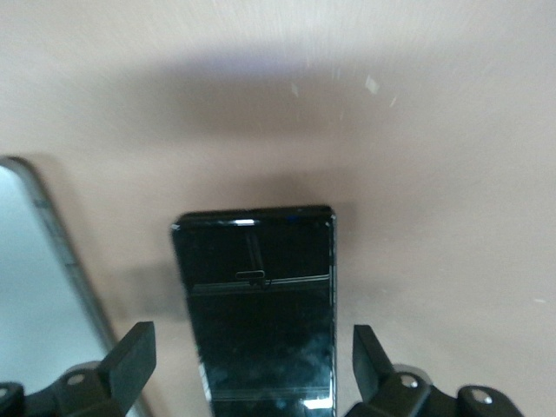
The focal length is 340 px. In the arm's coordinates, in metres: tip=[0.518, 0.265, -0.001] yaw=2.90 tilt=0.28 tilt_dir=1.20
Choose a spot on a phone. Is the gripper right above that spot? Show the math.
Phone: pixel (258, 303)
Spot straight below the gripper: (258, 332)
Offset right in the image ≈ 0.002 m
Offset up in the image ≈ 0.025 m
Image right, in the arm's axes = (cos(yaw), sin(yaw)) = (cos(2.90), sin(2.90)) = (-0.971, 0.239)
Image up, in the arm's axes = (-sin(yaw), cos(yaw)) = (-0.239, -0.971)
Move = offset right × image right + offset up × image up = 0.002 × (-0.971, 0.239) + 0.025 × (-0.239, -0.971) = (-0.008, -0.024) m
Goal = tip + move = (0.518, 0.265) + (-0.008, -0.024) = (0.510, 0.241) m
Length of the move = √((-0.008)² + (-0.024)²) = 0.025 m
Lined up (within 0.02 m)? 0.025 ≥ 0.02, so no
